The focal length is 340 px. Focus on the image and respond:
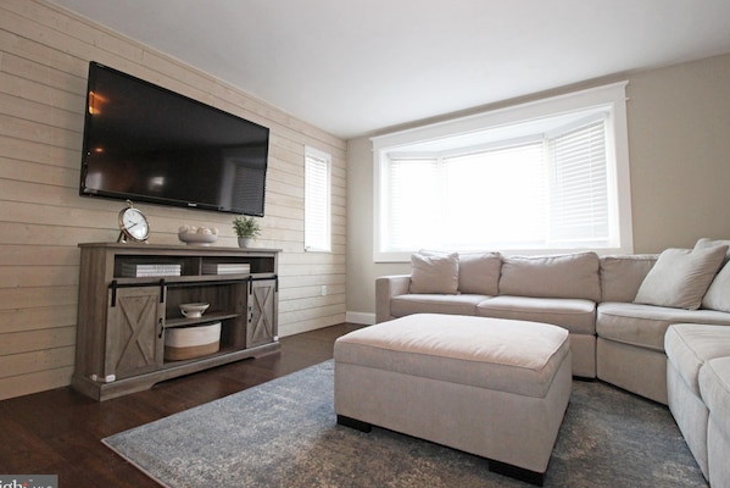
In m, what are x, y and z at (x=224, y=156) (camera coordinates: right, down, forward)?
(-1.19, -0.74, 2.90)

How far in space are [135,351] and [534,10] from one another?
10.8 ft

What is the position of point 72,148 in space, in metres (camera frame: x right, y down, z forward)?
(-1.89, -0.62, 2.20)

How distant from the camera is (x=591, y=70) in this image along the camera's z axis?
2.93 metres

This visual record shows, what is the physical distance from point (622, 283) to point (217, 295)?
3284 millimetres

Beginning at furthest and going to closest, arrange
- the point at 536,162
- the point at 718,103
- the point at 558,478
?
the point at 536,162 > the point at 718,103 > the point at 558,478

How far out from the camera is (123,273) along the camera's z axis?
218 centimetres

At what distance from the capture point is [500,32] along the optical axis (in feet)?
8.03

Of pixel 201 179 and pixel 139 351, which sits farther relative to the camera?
pixel 201 179

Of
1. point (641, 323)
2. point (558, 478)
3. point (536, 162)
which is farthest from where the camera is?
point (536, 162)

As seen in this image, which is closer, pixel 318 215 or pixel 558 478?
pixel 558 478

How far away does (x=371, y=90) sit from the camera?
3.31m

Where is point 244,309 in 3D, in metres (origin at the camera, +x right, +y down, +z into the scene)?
(-0.97, 0.52, 2.75)

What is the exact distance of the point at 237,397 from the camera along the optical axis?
6.55 ft

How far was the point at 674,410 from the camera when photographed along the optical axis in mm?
1667

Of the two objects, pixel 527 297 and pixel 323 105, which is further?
pixel 323 105

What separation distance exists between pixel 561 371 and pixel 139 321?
231 cm

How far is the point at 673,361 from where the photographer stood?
64.0 inches

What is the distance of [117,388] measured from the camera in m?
1.97

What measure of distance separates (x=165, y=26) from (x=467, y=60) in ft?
7.42

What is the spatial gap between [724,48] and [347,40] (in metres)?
2.85

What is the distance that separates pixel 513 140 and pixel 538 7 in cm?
168

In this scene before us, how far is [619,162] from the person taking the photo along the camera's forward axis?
2989 mm
